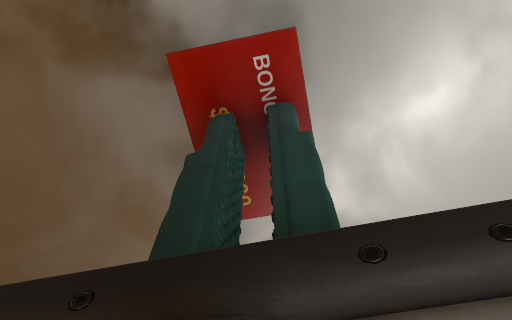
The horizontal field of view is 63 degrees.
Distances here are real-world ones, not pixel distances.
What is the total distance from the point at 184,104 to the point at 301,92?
0.166 feet

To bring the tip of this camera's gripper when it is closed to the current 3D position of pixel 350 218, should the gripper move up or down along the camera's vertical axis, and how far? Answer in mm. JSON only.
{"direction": "down", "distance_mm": 41}

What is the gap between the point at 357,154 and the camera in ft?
0.625

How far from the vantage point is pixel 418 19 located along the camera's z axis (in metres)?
0.164

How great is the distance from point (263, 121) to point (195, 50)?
4.2 centimetres

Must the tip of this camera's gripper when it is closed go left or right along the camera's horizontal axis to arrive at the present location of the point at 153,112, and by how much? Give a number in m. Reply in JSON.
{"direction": "left", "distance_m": 0.045}

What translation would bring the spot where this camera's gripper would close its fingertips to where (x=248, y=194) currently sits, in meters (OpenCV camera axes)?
(-0.004, 0.028, 0.014)

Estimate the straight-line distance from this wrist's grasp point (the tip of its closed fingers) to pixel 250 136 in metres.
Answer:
0.003

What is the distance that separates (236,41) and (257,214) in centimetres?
8.4

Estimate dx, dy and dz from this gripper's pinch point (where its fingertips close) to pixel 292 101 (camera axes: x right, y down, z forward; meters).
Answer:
(0.016, -0.013, -0.007)

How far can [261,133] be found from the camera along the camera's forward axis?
18.5cm

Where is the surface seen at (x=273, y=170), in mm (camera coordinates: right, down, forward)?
(5, 3, 125)

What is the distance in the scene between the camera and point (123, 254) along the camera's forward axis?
0.218 metres

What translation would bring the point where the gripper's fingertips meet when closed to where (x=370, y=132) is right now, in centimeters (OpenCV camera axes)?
(5.1, 0.0, 0.0)

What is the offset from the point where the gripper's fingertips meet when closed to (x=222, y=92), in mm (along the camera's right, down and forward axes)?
(-14, -17, -8)

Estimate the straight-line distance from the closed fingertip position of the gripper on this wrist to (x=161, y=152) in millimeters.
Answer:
45

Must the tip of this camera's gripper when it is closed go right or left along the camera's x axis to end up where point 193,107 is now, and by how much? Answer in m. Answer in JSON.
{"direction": "left", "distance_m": 0.027}

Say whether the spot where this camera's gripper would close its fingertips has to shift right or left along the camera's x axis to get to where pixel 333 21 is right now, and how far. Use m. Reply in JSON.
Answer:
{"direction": "right", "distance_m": 0.031}

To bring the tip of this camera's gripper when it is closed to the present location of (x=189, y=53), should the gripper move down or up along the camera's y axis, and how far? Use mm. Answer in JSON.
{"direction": "up", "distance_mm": 32}

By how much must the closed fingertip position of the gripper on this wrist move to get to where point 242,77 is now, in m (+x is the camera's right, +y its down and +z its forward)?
(-0.006, -0.023, -0.011)
